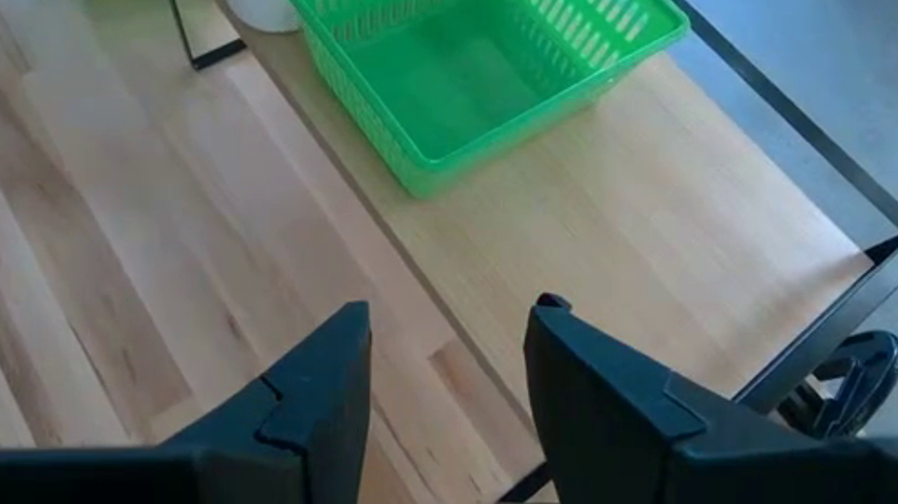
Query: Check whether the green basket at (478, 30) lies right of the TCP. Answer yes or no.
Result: Yes.
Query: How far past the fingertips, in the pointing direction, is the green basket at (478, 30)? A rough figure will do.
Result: 10 inches.
